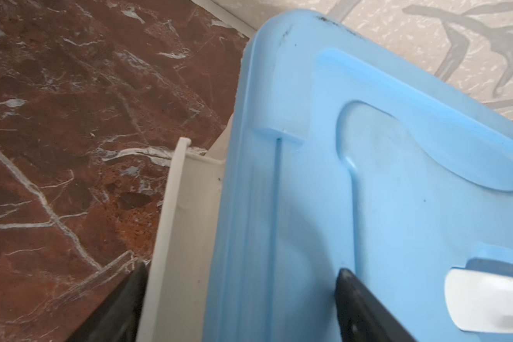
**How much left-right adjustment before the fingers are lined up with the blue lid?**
Right by 6.8cm

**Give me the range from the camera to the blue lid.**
12.2cm

